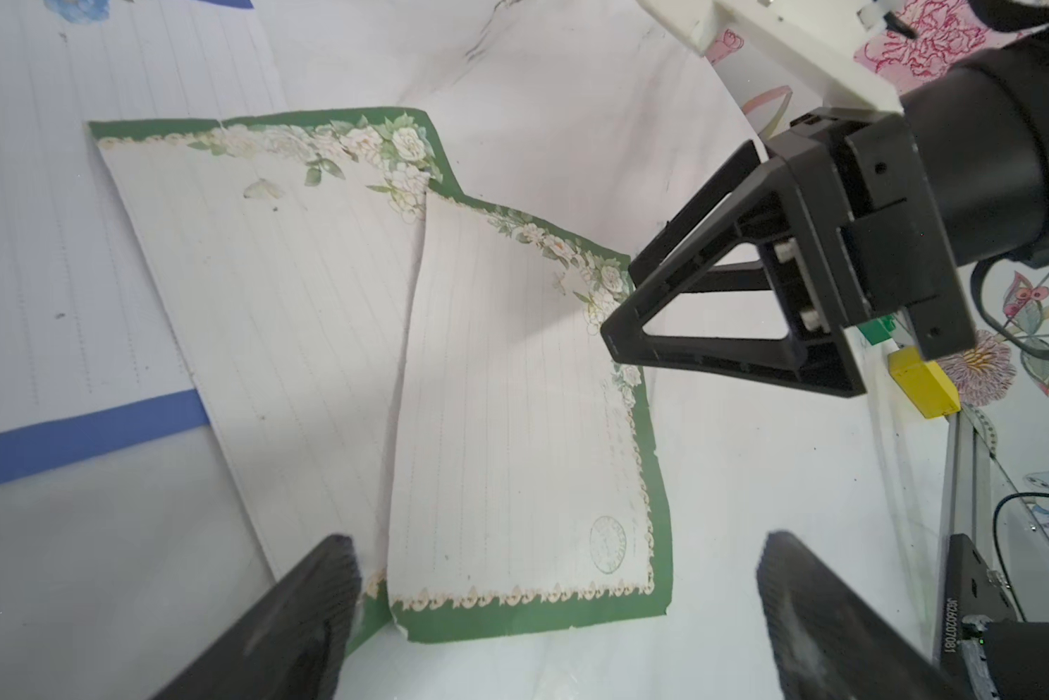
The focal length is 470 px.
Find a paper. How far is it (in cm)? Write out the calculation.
Pixel: (529, 505)
Edge pixels: (529, 216), (529, 631)
Size in the image = 631 - 216 = 415 px
Physical size ≈ 16.9 cm
Distance from the camera = focal length · physical size / size in the image = 470 · 16.9 / 415 = 19.1 cm
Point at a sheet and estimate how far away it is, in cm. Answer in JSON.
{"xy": [275, 208], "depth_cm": 17.1}
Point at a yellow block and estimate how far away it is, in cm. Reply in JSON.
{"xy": [923, 379], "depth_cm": 44.0}
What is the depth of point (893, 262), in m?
0.116
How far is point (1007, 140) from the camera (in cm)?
12.3
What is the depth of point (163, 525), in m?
0.120
